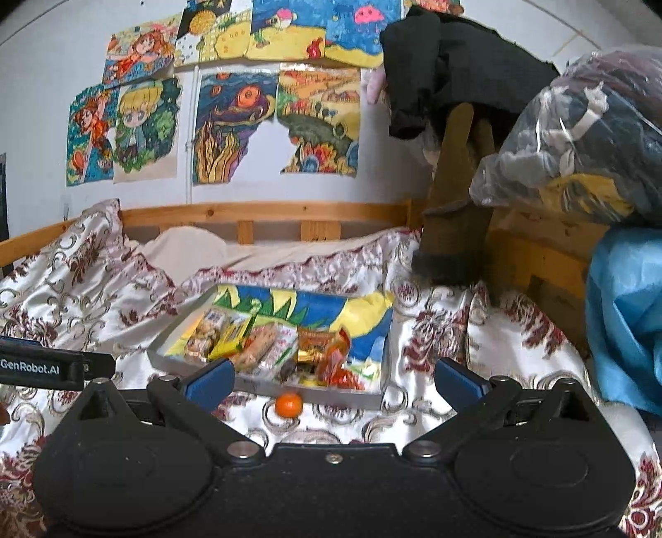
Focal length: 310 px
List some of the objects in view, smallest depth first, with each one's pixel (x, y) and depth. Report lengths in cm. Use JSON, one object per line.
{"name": "red snack package", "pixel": [342, 378], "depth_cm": 37.4}
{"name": "yellow snack package", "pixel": [230, 344], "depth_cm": 41.8}
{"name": "wrapped bread snack", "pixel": [260, 339], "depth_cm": 43.4}
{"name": "black jacket", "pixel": [434, 63], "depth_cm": 49.7}
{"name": "brown boot", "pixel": [449, 253], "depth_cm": 55.1}
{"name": "colorful drawing", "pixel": [148, 111], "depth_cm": 77.4}
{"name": "beige pillow", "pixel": [181, 252], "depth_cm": 77.9}
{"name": "colorful drawing", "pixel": [232, 106], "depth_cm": 82.1}
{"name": "colorful drawing", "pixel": [320, 109], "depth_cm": 86.0}

